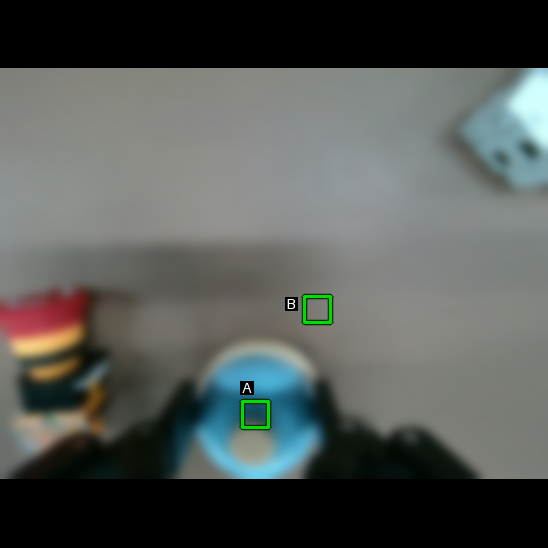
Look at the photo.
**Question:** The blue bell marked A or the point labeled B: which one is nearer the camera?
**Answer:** The blue bell marked A.

